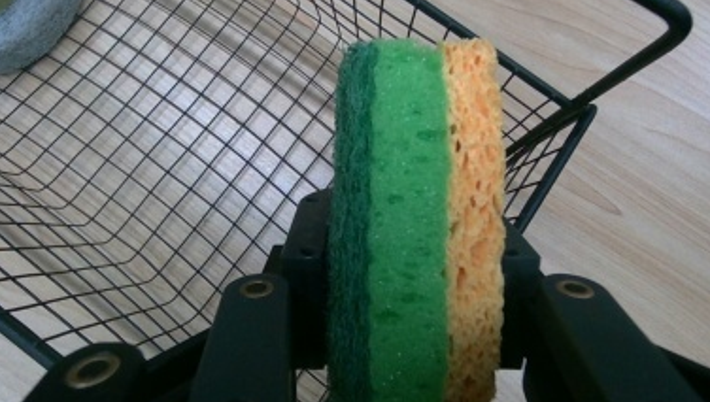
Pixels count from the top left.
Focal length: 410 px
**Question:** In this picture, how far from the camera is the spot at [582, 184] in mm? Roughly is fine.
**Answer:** 196 mm

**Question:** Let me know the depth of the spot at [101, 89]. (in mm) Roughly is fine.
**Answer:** 198 mm

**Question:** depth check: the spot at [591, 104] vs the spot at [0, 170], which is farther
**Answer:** the spot at [0, 170]

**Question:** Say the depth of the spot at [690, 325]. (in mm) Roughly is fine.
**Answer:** 184 mm

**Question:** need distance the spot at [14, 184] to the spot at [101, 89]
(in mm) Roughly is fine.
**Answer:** 58 mm

